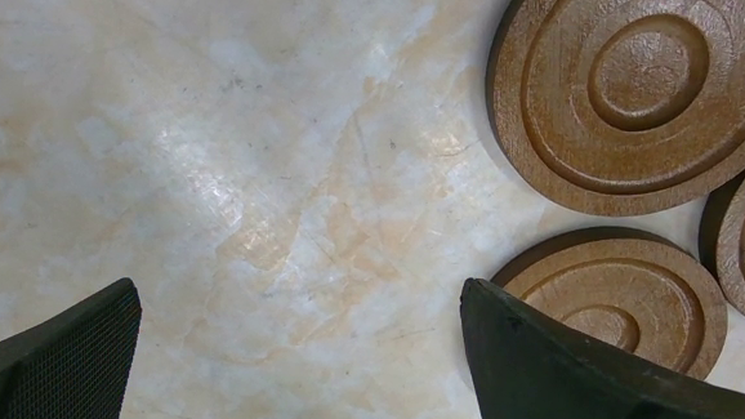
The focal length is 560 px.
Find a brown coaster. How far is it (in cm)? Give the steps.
Location: (606, 279)
Endpoints: (533, 246), (726, 330)
Size in pixels = √((726 − 533)² + (330 − 246)²) = 210 px
Physical size ≈ 9.3 cm
Distance from the camera = focal length × physical size ÷ size in pixels = 560 × 9.3 ÷ 210 = 24.8 cm
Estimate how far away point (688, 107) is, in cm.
20.1
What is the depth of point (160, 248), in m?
0.247
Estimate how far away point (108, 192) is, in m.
0.236
